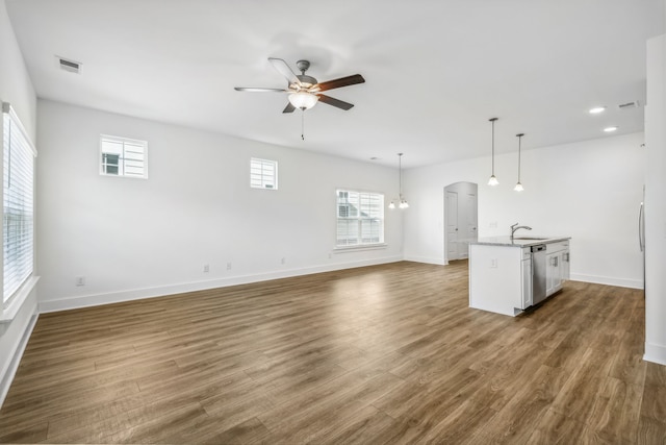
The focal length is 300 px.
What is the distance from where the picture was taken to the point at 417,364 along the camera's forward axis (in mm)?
2607

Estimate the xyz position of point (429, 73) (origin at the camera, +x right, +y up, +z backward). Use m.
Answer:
(1.05, 1.62, -3.28)

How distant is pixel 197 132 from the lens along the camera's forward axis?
533 centimetres

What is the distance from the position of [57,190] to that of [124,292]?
5.55 ft

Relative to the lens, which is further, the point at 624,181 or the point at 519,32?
the point at 624,181

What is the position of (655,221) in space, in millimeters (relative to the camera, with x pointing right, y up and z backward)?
(2817, 9, -2635)

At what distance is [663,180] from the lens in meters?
2.55

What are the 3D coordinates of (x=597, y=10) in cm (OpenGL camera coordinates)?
(204, 163, -232)

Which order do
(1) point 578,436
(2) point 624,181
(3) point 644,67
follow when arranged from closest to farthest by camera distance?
(1) point 578,436
(3) point 644,67
(2) point 624,181

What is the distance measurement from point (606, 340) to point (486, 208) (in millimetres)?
4662

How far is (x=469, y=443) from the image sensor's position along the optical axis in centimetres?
168

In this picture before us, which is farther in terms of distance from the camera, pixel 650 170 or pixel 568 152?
pixel 568 152

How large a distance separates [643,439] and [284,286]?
4.81m

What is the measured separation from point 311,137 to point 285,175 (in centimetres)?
118

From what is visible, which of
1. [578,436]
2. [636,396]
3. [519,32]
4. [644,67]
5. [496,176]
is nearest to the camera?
[578,436]

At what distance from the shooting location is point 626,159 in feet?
18.0

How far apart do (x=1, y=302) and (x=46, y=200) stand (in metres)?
2.61

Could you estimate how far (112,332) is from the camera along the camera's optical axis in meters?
3.36

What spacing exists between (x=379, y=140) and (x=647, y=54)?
12.6 feet

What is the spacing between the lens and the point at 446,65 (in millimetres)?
3111

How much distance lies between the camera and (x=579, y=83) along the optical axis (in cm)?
352

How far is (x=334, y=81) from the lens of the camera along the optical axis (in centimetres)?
279
